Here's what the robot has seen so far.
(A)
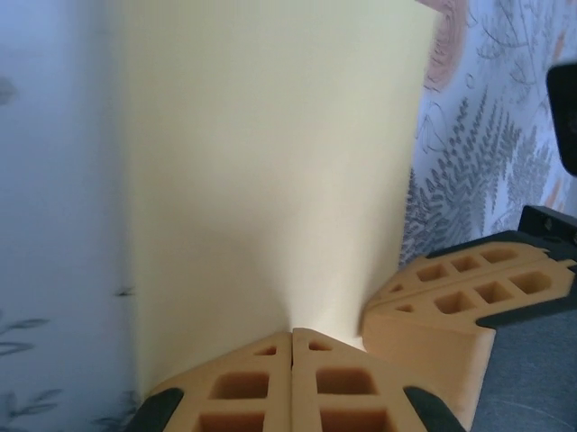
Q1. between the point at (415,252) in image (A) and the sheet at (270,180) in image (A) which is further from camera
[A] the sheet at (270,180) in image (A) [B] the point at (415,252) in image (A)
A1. [B] the point at (415,252) in image (A)

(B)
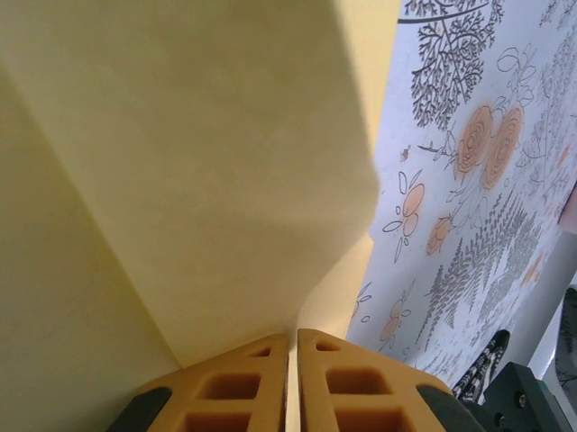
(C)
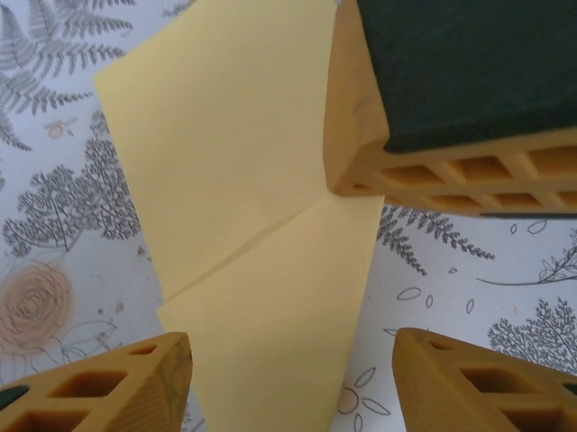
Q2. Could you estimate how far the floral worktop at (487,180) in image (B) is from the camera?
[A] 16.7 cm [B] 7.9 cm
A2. [A] 16.7 cm

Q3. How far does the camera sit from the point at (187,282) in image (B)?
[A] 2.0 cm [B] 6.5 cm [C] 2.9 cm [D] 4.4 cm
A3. [B] 6.5 cm

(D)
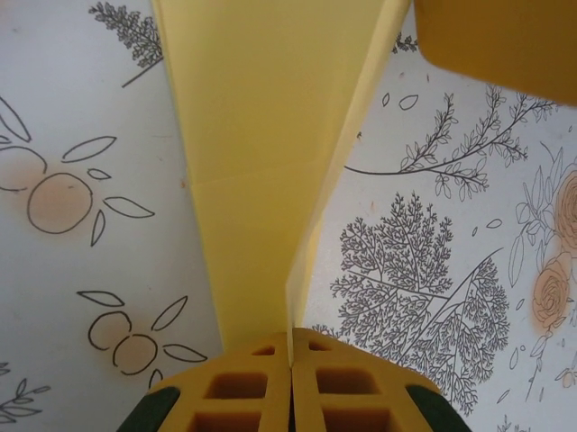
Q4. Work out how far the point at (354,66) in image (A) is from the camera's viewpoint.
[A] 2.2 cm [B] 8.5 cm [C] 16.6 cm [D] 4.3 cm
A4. [B] 8.5 cm

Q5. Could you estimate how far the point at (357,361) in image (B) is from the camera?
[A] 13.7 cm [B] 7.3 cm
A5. [B] 7.3 cm

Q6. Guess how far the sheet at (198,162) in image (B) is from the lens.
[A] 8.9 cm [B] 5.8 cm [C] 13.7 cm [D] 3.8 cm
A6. [B] 5.8 cm

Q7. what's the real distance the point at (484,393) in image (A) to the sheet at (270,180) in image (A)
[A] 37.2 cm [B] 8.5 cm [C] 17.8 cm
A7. [B] 8.5 cm

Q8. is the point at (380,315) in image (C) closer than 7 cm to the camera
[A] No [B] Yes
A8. [A] No

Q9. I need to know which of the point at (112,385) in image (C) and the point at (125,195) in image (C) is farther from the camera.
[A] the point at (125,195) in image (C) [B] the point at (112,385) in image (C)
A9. [A] the point at (125,195) in image (C)

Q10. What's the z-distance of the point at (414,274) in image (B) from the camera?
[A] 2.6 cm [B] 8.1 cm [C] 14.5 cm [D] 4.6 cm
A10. [C] 14.5 cm

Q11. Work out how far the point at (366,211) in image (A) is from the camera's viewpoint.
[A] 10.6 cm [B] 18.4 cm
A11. [A] 10.6 cm

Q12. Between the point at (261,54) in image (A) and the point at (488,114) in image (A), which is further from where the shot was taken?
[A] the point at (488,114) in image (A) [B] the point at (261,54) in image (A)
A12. [A] the point at (488,114) in image (A)

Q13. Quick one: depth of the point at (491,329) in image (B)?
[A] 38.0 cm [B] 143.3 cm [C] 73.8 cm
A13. [A] 38.0 cm

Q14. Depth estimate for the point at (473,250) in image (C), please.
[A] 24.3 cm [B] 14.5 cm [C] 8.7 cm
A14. [B] 14.5 cm

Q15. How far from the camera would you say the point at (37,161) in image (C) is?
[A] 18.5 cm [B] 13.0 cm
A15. [A] 18.5 cm

